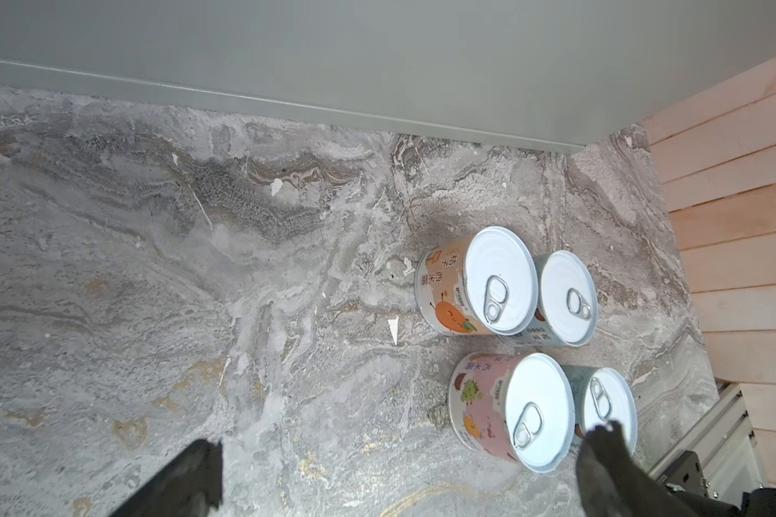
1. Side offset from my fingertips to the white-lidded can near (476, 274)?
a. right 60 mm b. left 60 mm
a
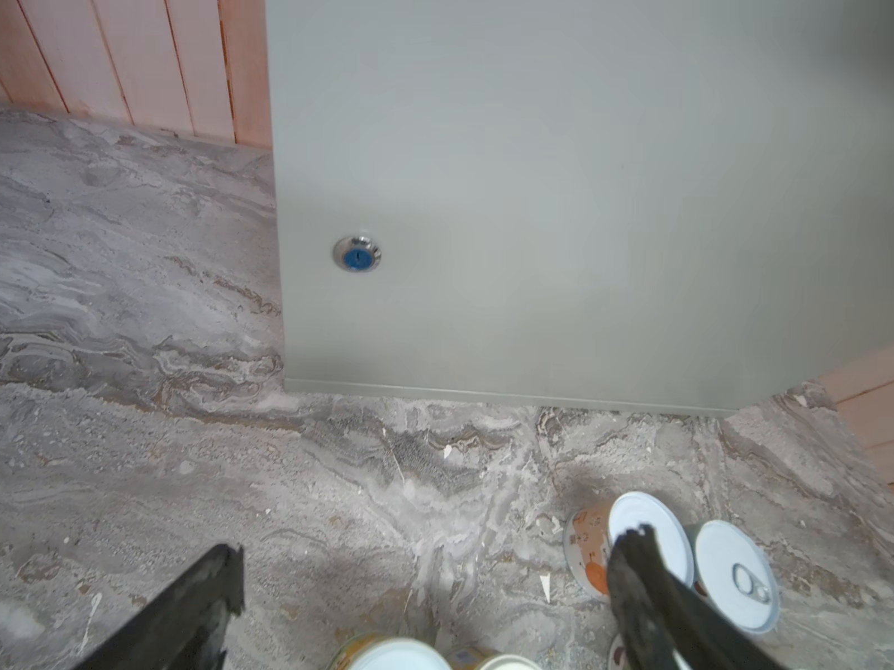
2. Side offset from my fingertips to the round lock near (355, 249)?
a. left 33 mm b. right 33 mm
a
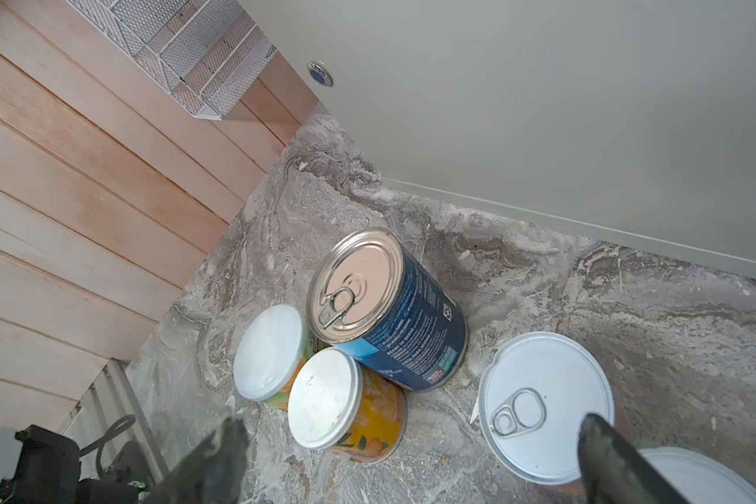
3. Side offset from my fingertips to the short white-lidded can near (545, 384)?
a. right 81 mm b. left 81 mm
a
